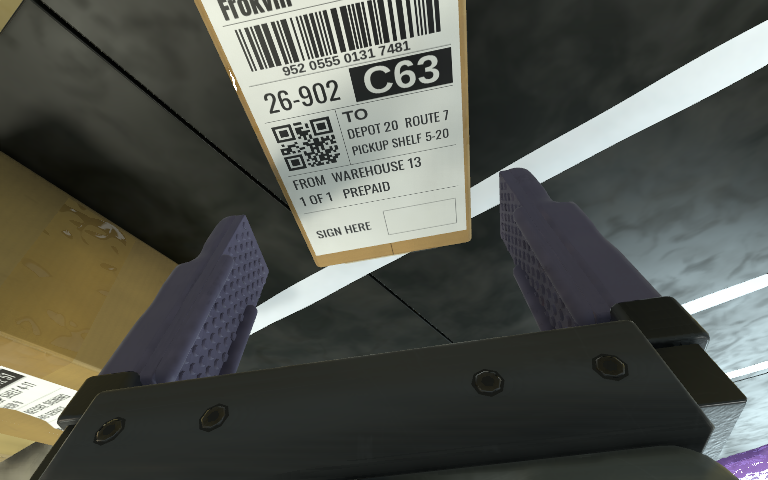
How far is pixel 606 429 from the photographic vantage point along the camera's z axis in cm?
5.1

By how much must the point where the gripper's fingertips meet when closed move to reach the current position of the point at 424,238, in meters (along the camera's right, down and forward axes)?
(0.023, 0.005, 0.043)

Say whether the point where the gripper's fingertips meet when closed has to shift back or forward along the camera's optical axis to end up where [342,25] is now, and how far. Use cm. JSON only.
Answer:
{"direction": "back", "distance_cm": 2.9}

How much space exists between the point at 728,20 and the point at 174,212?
1.156 feet

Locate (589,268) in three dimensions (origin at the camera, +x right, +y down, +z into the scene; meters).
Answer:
(0.047, 0.006, 0.090)

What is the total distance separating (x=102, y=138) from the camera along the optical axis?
234 mm

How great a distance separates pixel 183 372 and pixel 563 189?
0.891ft

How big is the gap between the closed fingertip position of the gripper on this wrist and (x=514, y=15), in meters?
0.14

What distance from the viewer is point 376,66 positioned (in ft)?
0.44

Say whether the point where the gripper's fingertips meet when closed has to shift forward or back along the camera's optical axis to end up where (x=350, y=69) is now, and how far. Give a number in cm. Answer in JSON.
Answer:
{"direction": "back", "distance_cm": 1.9}

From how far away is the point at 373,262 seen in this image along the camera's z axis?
329 mm

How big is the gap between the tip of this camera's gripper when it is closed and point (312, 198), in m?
0.04

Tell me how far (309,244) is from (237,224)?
5.4 cm

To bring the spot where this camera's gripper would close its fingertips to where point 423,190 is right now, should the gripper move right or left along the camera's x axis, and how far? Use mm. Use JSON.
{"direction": "right", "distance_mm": 21}

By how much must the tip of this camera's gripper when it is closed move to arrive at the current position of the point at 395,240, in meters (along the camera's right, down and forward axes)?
(0.009, 0.006, 0.042)

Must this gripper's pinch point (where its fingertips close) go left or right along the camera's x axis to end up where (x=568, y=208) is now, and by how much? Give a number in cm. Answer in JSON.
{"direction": "right", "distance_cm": 5.6}

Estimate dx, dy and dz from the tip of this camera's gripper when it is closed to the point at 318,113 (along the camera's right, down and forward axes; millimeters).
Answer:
(-21, -40, -8)

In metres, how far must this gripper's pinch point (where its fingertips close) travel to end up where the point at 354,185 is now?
0.03

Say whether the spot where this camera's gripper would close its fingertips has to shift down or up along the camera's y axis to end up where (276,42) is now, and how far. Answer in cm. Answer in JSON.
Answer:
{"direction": "up", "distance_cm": 5.7}

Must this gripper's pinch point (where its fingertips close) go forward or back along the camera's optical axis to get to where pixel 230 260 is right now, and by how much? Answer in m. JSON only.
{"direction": "back", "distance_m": 0.027}
